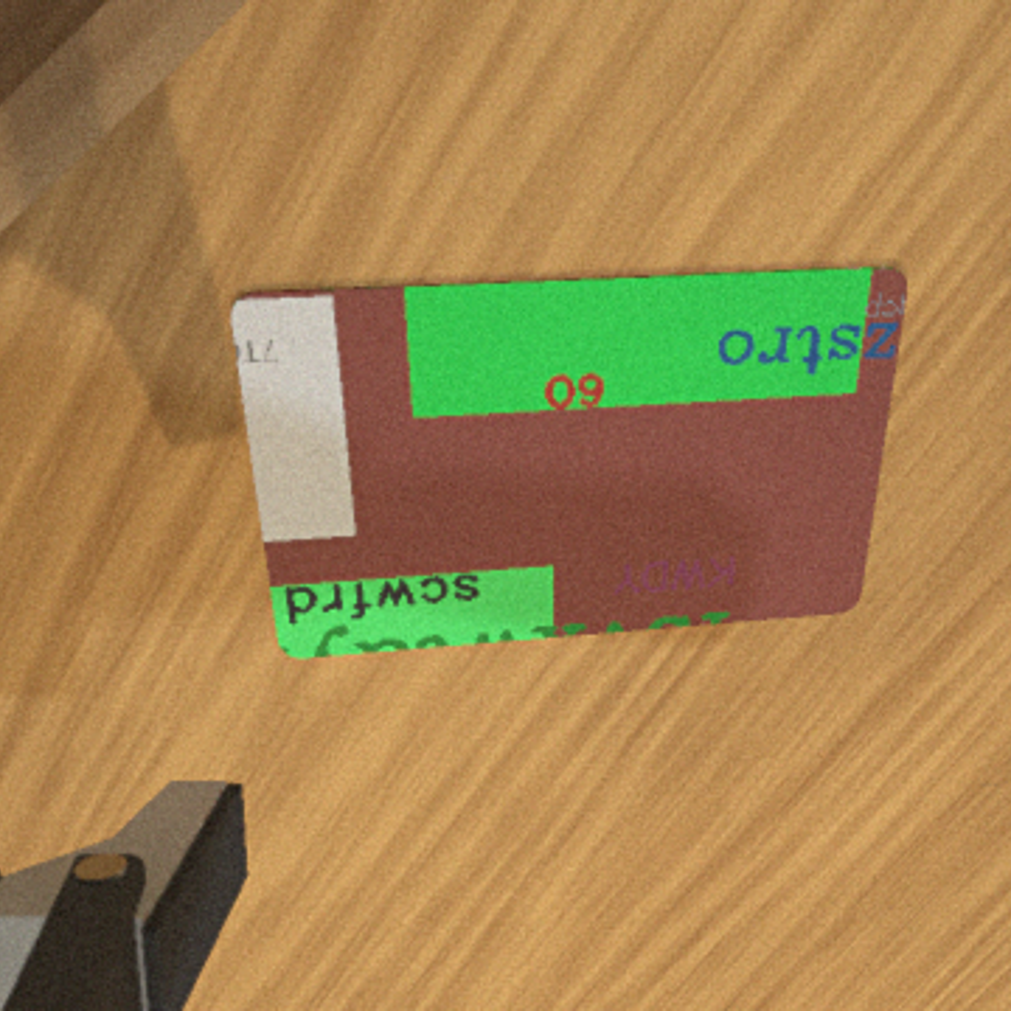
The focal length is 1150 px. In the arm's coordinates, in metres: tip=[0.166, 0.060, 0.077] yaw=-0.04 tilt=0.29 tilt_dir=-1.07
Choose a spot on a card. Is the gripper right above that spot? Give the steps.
Card: pixel (565, 453)
Spot straight below the gripper: (591, 630)
Error right in the picture ≈ -0.004 m
Error up in the picture ≈ 0.029 m
Picture right, in the arm's axes = (cos(yaw), sin(yaw)) = (cos(-0.04), sin(-0.04)) = (0.999, -0.040)
Picture up, in the arm's axes = (-sin(yaw), cos(yaw)) = (0.040, 0.999)
Move = error right * picture right + error up * picture up = -0.004 * (0.999, -0.040) + 0.029 * (0.040, 0.999) = (-0.003, 0.029) m
Goal = tip + move = (0.166, 0.060) + (-0.003, 0.029) = (0.163, 0.089) m
Distance to move = sqrt((-0.003)^2 + 0.029^2) = 0.029 m
Lined up (within 0.02 m)? 0.029 >= 0.02, so no
